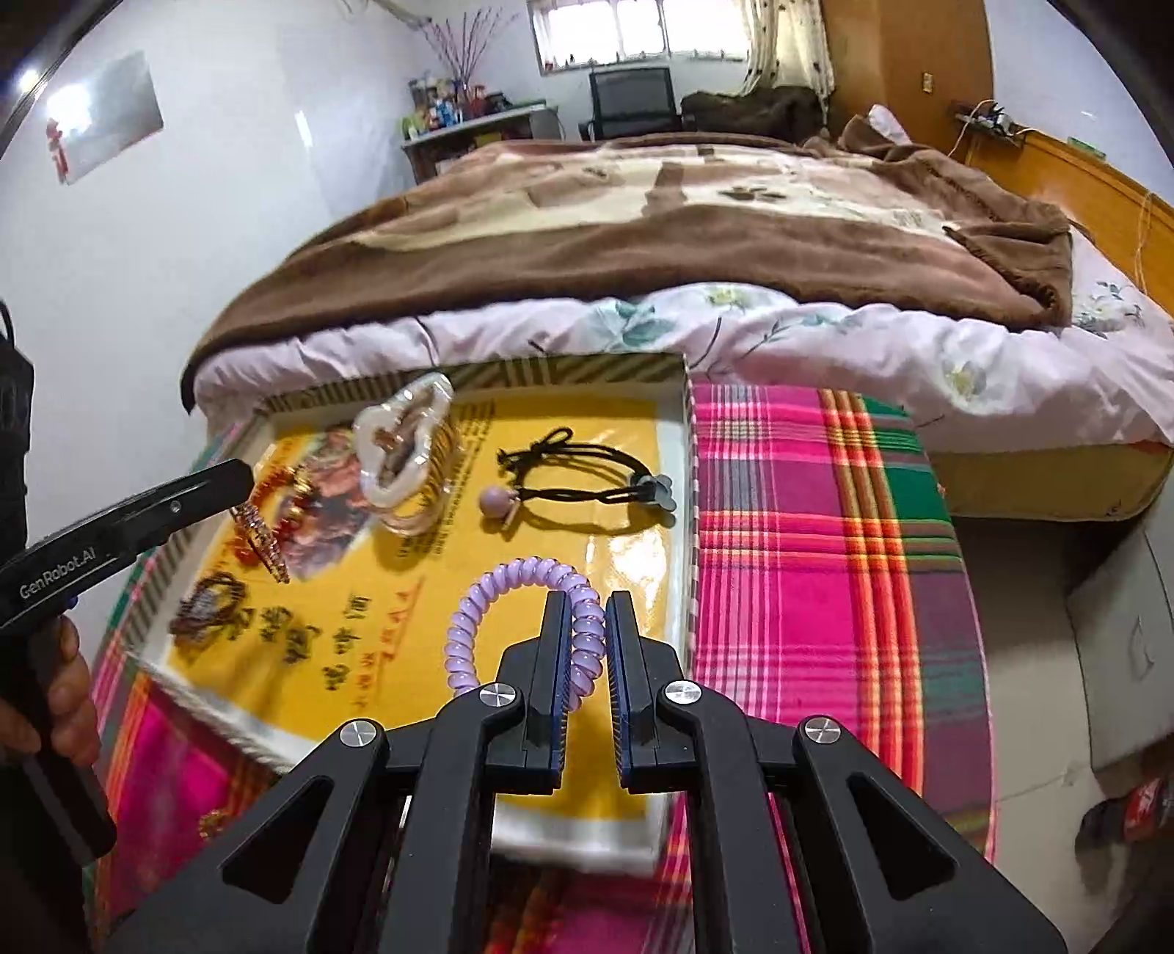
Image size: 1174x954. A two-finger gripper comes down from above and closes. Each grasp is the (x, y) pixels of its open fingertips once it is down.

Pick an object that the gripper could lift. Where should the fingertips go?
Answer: [[575, 535], [576, 424]]

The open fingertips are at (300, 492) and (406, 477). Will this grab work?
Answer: No

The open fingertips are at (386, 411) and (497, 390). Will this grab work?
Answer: No

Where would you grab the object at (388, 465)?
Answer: [[351, 476], [478, 458]]

